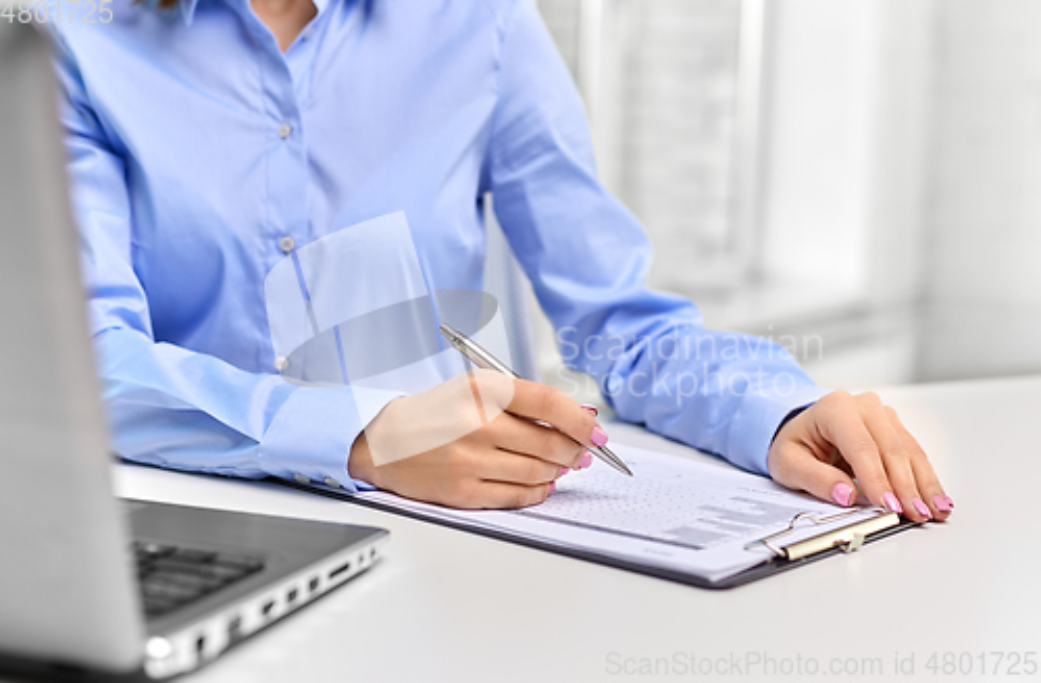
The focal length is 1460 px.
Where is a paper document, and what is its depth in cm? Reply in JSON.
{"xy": [654, 513], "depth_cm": 77.5}
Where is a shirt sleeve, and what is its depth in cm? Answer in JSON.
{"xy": [178, 377], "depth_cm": 88.2}
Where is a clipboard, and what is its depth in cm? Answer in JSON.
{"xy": [758, 571], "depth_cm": 69.9}
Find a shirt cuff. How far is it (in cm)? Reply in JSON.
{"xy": [321, 434], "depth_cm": 82.3}
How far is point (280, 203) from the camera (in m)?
1.040
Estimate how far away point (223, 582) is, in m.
0.601
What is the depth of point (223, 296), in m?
1.050
